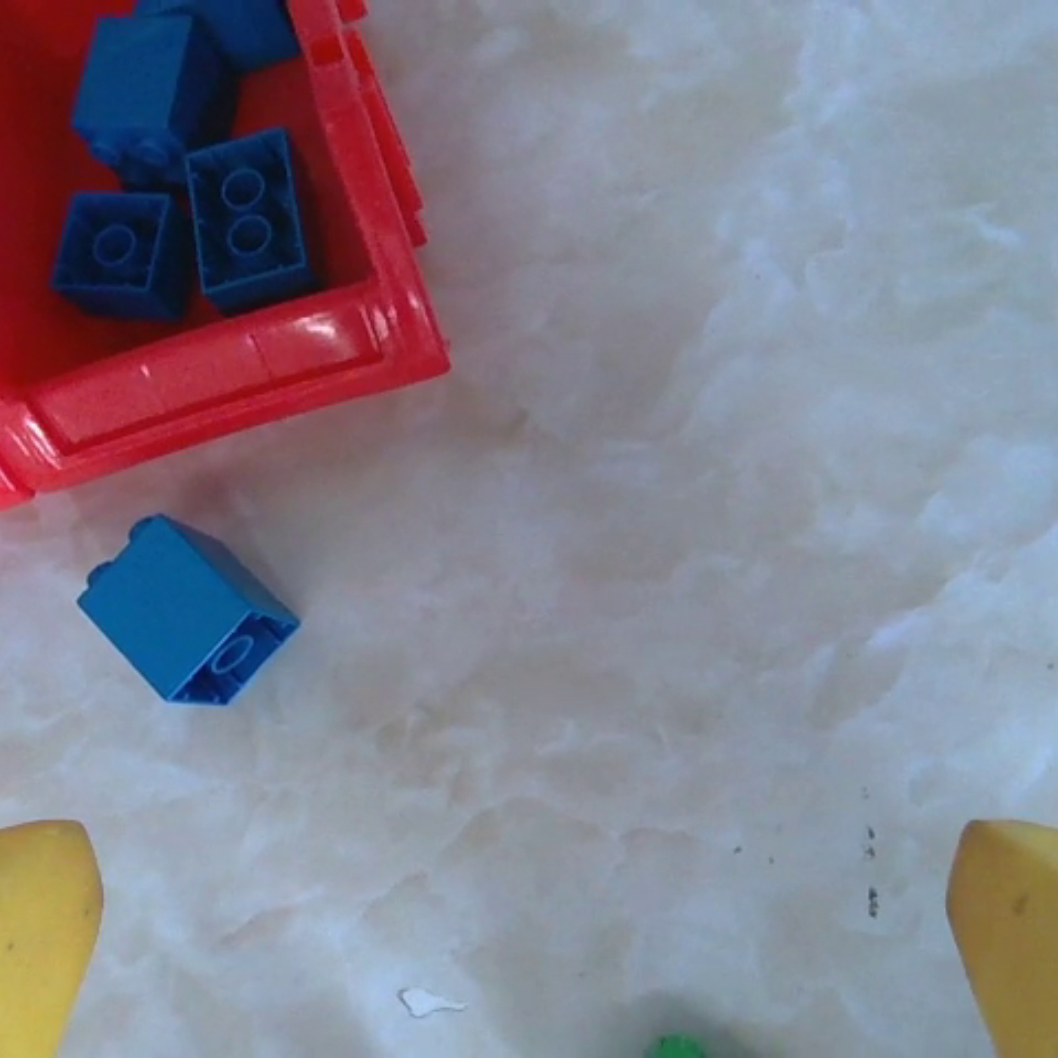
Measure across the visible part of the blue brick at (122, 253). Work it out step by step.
True size ~ 3.6 cm
Endpoints: (122, 195), (122, 318)
Size in pixels = 318 - 195 = 123 px
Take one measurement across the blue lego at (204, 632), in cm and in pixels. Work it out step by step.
True size ~ 4.8 cm
Endpoints: (124, 552), (250, 678)
Size in pixels = sqrt((250 - 124)**2 + (678 - 552)**2) = 178 px
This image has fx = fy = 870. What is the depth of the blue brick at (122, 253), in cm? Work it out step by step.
Distance from the camera = focal length * true size / size in pixels = 870 * 3.6 / 123 = 25.5 cm
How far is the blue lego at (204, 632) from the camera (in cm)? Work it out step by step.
Distance from the camera = focal length * true size / size in pixels = 870 * 4.8 / 178 = 23.5 cm
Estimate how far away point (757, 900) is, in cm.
21.3
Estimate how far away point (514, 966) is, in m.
0.217
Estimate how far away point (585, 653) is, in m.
0.232
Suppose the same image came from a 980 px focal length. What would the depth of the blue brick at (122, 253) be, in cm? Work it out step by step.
Distance from the camera = focal length * true size / size in pixels = 980 * 3.6 / 123 = 28.7 cm
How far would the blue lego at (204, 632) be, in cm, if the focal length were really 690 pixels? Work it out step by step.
Distance from the camera = focal length * true size / size in pixels = 690 * 4.8 / 178 = 18.6 cm
